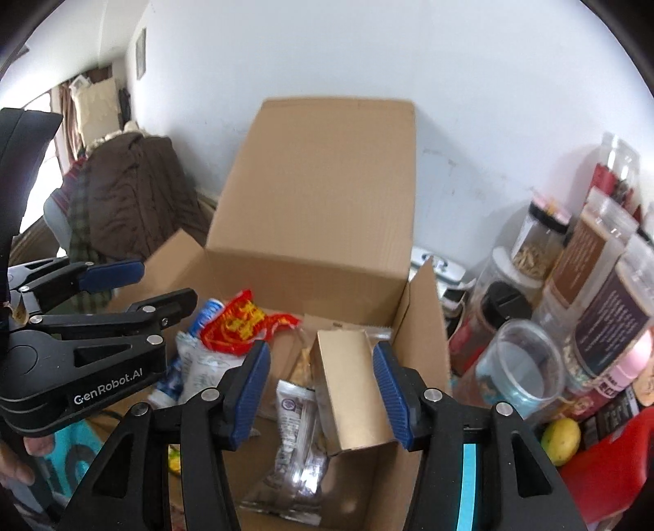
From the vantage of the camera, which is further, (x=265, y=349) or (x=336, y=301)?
(x=336, y=301)

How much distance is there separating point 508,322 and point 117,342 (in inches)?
10.14

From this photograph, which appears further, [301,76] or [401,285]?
[301,76]

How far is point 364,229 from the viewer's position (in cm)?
25.3

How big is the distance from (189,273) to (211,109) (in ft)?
2.178

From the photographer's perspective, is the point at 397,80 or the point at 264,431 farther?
the point at 397,80

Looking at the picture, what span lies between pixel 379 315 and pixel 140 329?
0.241 m

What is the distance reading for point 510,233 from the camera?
0.267 m

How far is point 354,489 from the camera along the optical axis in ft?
0.525

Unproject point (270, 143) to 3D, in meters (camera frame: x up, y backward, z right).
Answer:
(0.176, -0.288, -0.068)

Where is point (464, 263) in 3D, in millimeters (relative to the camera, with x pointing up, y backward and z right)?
(24, -340, 216)

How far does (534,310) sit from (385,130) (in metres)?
0.269

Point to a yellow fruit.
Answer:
(562, 441)

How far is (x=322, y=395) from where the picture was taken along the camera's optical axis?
183 millimetres

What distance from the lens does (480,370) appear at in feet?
0.557

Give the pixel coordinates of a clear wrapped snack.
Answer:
(294,445)

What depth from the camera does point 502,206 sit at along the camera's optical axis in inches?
10.21

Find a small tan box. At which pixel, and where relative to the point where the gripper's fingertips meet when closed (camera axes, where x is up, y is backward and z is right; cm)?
[348, 388], offset (-4.4, -4.4, 1.7)

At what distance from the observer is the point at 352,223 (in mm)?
256

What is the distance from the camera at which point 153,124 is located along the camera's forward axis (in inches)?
42.78
